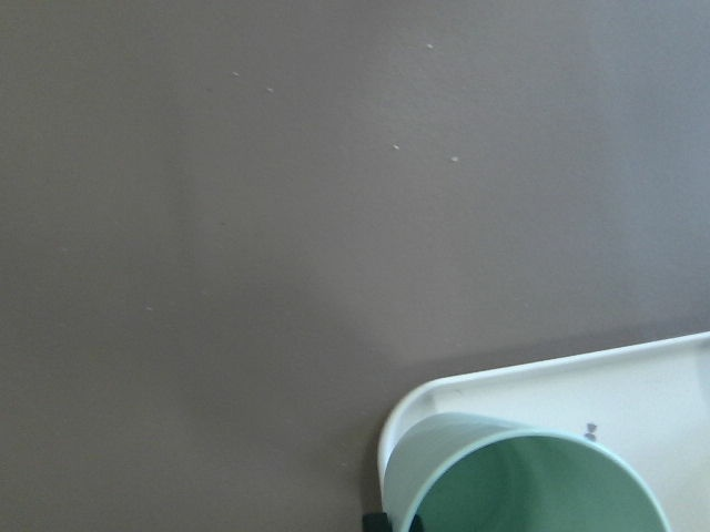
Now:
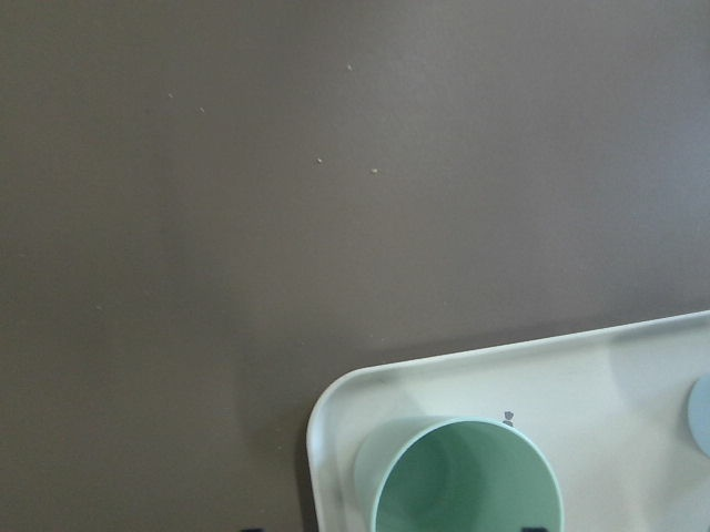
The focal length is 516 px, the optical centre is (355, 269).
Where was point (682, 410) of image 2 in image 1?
out of view
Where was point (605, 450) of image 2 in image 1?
[690, 466]
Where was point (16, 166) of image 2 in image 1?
out of view
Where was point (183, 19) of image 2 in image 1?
out of view
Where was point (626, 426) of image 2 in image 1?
out of view
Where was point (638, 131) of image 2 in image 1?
out of view
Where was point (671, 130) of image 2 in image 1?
out of view
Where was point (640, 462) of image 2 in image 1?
out of view
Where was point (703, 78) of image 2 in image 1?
out of view
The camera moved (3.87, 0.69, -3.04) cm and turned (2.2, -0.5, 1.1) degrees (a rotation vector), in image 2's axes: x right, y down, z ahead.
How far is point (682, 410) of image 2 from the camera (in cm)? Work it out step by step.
In image 1: out of view, so can't triangulate
Estimated depth ≈ 31.1 cm
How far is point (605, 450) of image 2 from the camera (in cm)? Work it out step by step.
In image 1: (690, 466)
Lens distortion: small
Corrected for the turn = (690, 466) rotated by (-2.2, 0.5, -1.1) degrees = (706, 484)
Disparity in x = 706 − 605 = 101 px
Pixels from centre = 706 − 355 = 351 px
Depth = (focal length × move right − pixels from centre × move ahead) ÷ disparity = (516 × 3.87 − 351 × (-3.04)) ÷ 101 = (1996.92 − (-1067.04)) ÷ 101 = 3063.96 ÷ 101 = 30.3 cm
